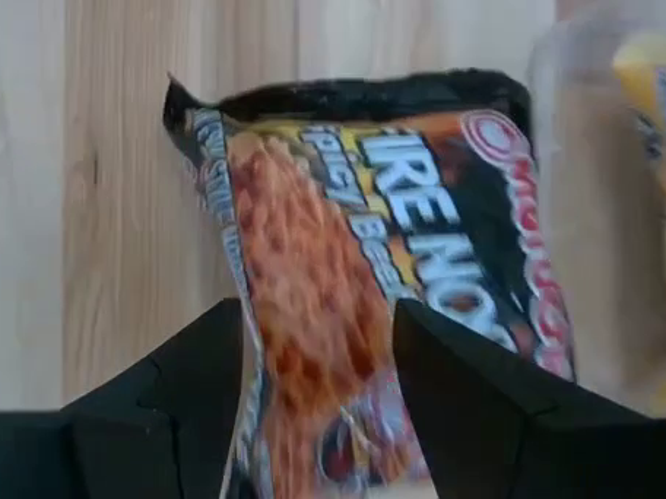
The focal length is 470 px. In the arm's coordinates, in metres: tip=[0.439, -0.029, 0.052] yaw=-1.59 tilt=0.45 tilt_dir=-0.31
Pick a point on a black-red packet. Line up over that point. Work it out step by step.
Black-red packet: pixel (389, 266)
Going straight down, the gripper lands at: (316, 316)
Error right in the picture: about 0.020 m
Error up in the picture: about 0.012 m
Picture right, in the arm's axes = (cos(yaw), sin(yaw)) = (cos(-1.59), sin(-1.59)) = (-0.019, -1.000)
Picture up, in the arm's axes = (-sin(yaw), cos(yaw)) = (1.000, -0.019)
Move = error right * picture right + error up * picture up = 0.020 * (-0.019, -1.000) + 0.012 * (1.000, -0.019) = (0.012, -0.020) m
Target = tip + move = (0.439, -0.029) + (0.012, -0.020) = (0.451, -0.049) m
Length of the move = sqrt(0.012^2 + (-0.020)^2) = 0.023 m
Lined up before the move (within 0.02 m)? 0.023 >= 0.02, so no
